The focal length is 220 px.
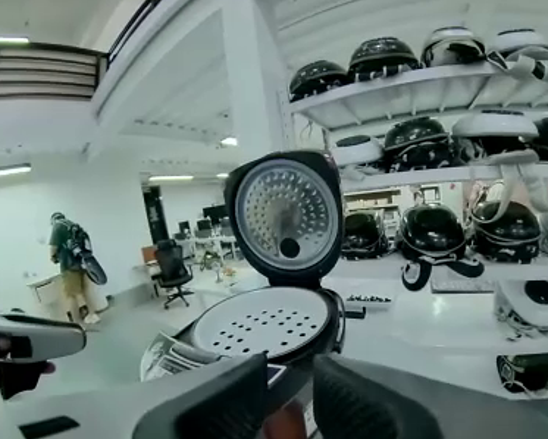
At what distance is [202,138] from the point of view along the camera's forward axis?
12.939ft

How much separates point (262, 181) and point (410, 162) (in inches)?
27.86

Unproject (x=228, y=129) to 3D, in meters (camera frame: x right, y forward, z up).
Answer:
(-0.862, 4.110, 1.699)

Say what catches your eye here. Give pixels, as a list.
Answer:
- tray (263, 322)

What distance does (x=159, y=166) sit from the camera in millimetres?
5072

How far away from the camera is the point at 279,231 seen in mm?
489

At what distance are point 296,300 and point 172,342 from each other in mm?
250

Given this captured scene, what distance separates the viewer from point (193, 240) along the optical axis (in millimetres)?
6139

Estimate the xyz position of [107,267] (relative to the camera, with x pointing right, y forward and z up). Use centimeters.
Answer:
(-304.0, 350.9, -79.5)

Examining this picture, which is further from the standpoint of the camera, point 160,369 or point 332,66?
point 332,66

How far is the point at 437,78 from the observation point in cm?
72.4

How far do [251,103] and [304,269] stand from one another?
950 millimetres

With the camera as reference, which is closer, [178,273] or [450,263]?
[450,263]

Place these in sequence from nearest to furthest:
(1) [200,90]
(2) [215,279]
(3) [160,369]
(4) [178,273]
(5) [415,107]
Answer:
(3) [160,369], (5) [415,107], (2) [215,279], (1) [200,90], (4) [178,273]

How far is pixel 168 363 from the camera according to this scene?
227 millimetres

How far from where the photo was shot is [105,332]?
2336 mm

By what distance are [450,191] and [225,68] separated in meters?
5.254

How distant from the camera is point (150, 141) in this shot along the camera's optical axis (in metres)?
3.385
